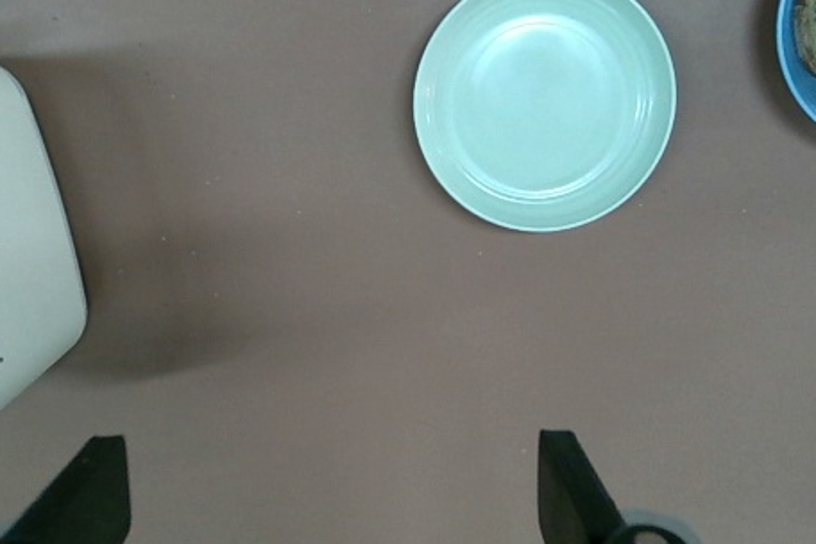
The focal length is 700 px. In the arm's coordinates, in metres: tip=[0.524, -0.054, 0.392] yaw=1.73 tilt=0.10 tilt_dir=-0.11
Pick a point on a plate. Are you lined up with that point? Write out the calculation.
Plate: pixel (544, 79)
Spot straight below the gripper: (382, 170)
Offset right in the image ≈ 0.129 m
Offset up in the image ≈ 0.070 m
Image right, in the arm's axes = (cos(yaw), sin(yaw)) = (cos(1.73), sin(1.73)) = (-0.159, 0.987)
Image up, in the arm's axes = (-sin(yaw), cos(yaw)) = (-0.987, -0.159)
Move = offset right × image right + offset up × image up = 0.129 × (-0.159, 0.987) + 0.070 × (-0.987, -0.159) = (-0.090, 0.116) m
New position = tip + move = (0.524, -0.054) + (-0.090, 0.116) = (0.434, 0.062) m
Length of the move = √((-0.090)² + 0.116²) = 0.147 m
Lined up (within 0.02 m)? 0.147 ≥ 0.02, so no
